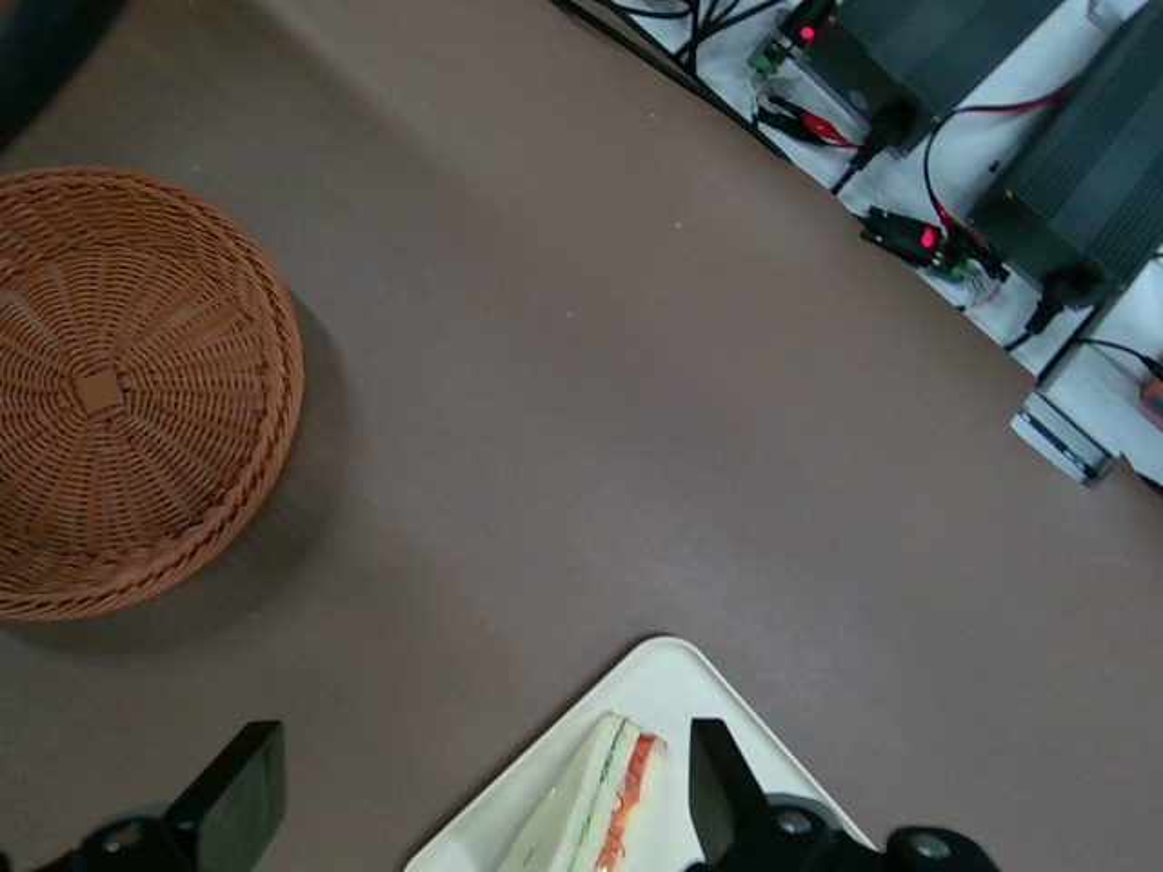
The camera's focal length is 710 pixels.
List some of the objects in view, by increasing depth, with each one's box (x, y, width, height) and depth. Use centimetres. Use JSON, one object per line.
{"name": "sandwich", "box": [498, 712, 169, 160], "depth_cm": 42.8}
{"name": "brown wicker basket", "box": [0, 169, 303, 450], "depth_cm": 48.0}
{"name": "white rectangular plate", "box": [405, 638, 465, 234], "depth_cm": 49.3}
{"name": "black power supply", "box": [969, 0, 194, 336], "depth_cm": 50.7}
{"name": "black power supply", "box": [800, 0, 261, 153], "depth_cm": 50.7}

